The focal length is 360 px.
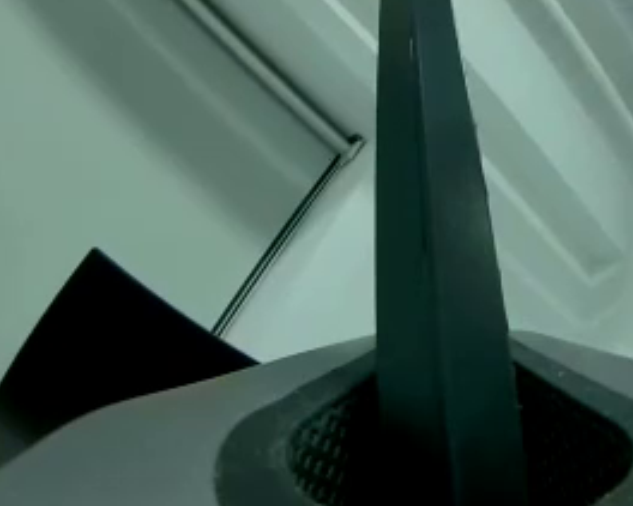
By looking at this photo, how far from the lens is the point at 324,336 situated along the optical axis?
2.371 ft

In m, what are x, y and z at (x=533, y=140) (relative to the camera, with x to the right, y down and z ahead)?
(0.617, -0.313, 0.885)

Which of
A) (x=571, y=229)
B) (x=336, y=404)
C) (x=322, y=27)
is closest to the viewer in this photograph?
(x=336, y=404)

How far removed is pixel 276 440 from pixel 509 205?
1.086 meters

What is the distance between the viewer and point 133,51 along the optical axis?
0.789 meters

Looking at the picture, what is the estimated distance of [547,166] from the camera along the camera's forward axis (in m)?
0.937

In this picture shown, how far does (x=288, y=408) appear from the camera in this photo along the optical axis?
8.3 cm

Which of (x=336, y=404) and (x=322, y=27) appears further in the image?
(x=322, y=27)

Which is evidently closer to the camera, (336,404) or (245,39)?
(336,404)

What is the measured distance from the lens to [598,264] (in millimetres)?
1163

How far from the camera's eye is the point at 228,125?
88.2 centimetres

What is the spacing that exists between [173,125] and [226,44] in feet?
0.841

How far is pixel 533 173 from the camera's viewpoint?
97.3 centimetres

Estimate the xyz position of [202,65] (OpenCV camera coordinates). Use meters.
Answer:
(-0.307, -0.441, 0.858)

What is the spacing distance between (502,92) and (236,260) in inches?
32.12

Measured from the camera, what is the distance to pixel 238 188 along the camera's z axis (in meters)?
0.884

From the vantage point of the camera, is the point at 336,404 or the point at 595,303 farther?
the point at 595,303

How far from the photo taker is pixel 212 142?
0.864m

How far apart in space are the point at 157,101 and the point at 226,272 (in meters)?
0.413

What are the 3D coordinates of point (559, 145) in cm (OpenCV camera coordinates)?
(76.2, -32.3, 94.1)

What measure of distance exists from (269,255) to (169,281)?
22.3 centimetres

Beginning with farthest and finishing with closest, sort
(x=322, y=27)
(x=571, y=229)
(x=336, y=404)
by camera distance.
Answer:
(x=571, y=229)
(x=322, y=27)
(x=336, y=404)

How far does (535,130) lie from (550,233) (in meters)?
0.373
